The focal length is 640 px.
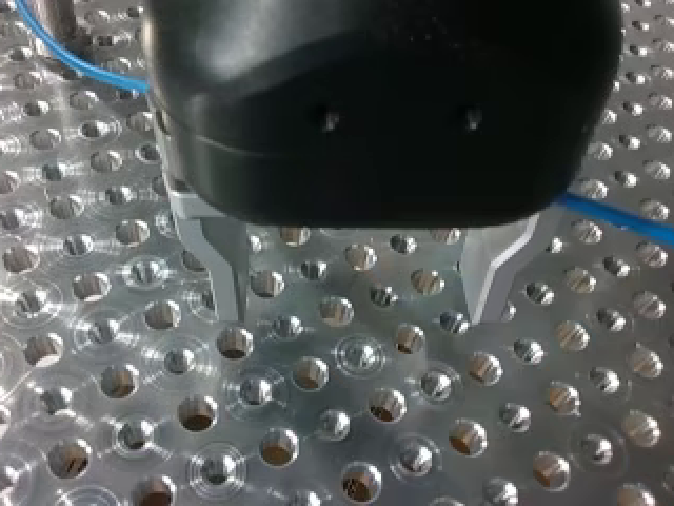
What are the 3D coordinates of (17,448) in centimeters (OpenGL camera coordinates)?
(-6.9, -4.2, -13.5)

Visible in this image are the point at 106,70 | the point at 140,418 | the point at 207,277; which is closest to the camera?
the point at 140,418

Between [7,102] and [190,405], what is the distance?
0.387 ft

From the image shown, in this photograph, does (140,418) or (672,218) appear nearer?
(140,418)

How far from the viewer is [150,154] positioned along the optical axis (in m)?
0.195

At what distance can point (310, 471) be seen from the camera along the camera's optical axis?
5.56 inches

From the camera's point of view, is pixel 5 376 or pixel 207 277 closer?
pixel 5 376

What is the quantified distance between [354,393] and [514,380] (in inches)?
1.64

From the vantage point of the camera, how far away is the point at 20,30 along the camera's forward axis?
0.721ft

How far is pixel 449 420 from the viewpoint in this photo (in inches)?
6.05

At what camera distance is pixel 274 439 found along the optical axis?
146mm

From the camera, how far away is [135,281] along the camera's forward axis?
0.540 ft

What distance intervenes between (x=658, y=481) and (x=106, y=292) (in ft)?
0.467

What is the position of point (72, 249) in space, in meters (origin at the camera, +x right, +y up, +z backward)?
(-0.070, 0.001, -0.169)

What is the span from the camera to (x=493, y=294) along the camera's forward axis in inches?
6.24

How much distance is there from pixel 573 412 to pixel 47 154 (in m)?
0.161

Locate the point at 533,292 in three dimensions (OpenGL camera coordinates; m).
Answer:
(0.056, -0.011, -0.186)

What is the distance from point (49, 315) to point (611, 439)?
14.1 centimetres

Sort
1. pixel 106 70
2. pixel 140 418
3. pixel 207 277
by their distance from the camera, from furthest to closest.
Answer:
pixel 106 70
pixel 207 277
pixel 140 418

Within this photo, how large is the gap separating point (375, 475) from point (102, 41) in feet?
0.562

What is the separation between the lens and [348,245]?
182mm

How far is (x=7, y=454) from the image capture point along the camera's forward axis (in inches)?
5.26
